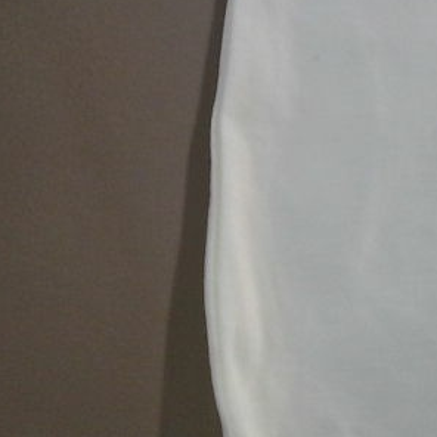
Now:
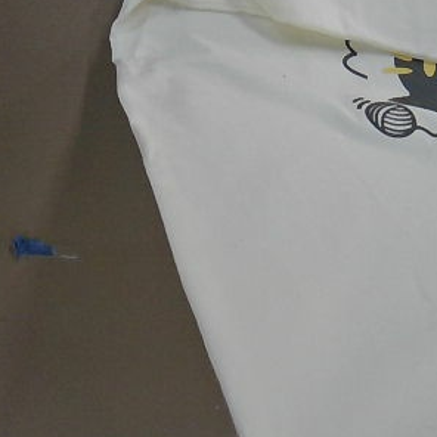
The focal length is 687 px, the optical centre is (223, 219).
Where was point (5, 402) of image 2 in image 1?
out of view
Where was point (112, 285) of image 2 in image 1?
out of view
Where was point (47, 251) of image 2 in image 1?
out of view
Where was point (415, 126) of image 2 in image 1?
out of view
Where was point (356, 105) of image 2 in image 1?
out of view
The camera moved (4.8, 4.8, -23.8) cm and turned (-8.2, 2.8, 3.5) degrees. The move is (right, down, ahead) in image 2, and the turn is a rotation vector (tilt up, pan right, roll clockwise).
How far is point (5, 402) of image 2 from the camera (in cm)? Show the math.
Same point in image 1: out of view, so can't triangulate
Depth by eye ≈ 40.8 cm
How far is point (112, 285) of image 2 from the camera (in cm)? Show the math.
Same point in image 1: out of view, so can't triangulate
Depth by eye ≈ 41.7 cm
